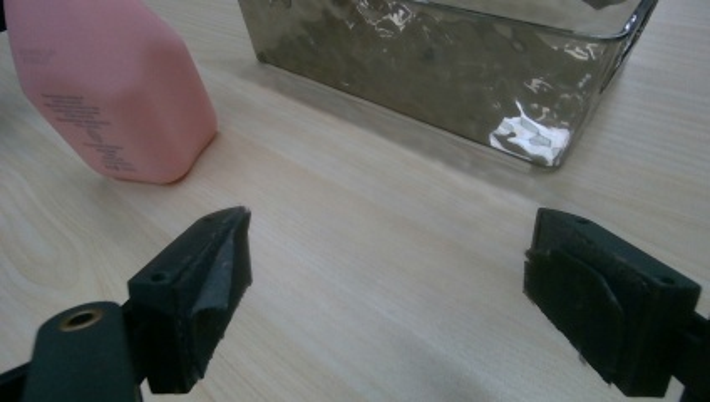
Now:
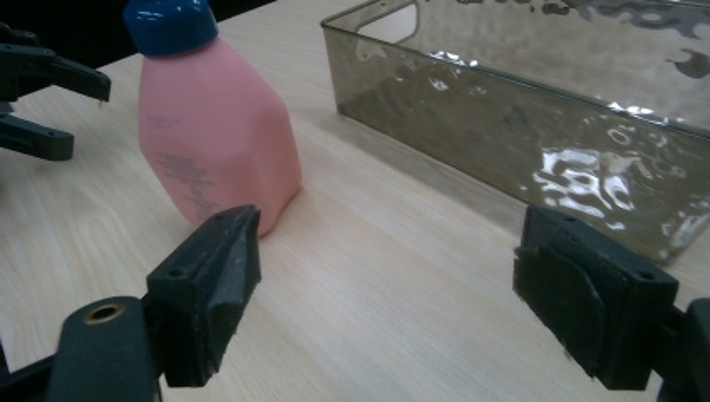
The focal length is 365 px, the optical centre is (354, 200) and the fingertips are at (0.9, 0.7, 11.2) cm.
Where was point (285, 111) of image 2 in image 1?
[184, 46]
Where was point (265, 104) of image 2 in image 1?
[155, 35]
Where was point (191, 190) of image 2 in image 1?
[89, 134]
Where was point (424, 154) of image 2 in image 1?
[341, 92]
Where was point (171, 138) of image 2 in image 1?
[51, 74]
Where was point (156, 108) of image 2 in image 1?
[27, 40]
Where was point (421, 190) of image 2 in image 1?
[337, 124]
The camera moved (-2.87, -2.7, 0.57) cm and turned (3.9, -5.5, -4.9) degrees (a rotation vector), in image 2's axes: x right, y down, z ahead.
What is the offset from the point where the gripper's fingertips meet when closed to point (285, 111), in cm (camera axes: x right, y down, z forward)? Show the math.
In image 1: (184, 46)
Lens distortion: small
Corrected for the turn = (184, 46) rotated by (-3.9, 5.5, 4.9) degrees = (240, 68)
Parallax in x = 240 - 285 = -45 px
Pixels from centre = 240 - 354 = -114 px
Depth = (focal length * move right - pixels from centre * move ahead) / parallax = (365 * (-2.87) - (-114) * 0.57) / (-45) = (-1047.55 - (-64.98)) / (-45) = -982.57 / (-45) = 21.8 cm
Right of the camera = (x - centre x) * depth / focal length = (285 - 354) * 21.8 / 365 = -4.1 cm
Down from the camera = (y - centre y) * depth / focal length = (111 - 200) * 21.8 / 365 = -5.3 cm
From the fingertips = (right, down, depth) - fingertips = (-4.1, -5.3, 21.8) - (0.9, 0.7, 11.2) = (-5.0, -6.0, 10.6) cm
Between the fingers? no
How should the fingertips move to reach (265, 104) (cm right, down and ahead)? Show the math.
In image 1: (155, 35)
Lens distortion: small
Corrected for the turn = (155, 35) rotated by (-3.9, 5.5, 4.9) degrees = (216, 57)
Parallax in x = 216 - 265 = -49 px
Pixels from centre = 216 - 354 = -138 px
Depth = (focal length * move right - pixels from centre * move ahead) / parallax = (365 * (-2.87) - (-138) * 0.57) / (-49) = (-1047.55 - (-78.66)) / (-49) = -968.89 / (-49) = 19.8 cm
Right of the camera = (x - centre x) * depth / focal length = (265 - 354) * 19.8 / 365 = -4.8 cm
Down from the camera = (y - centre y) * depth / focal length = (104 - 200) * 19.8 / 365 = -5.2 cm
From the fingertips = (right, down, depth) - fingertips = (-4.8, -5.2, 19.8) - (0.9, 0.7, 11.2) = (-5.7, -5.9, 8.6) cm
Between the fingers? no
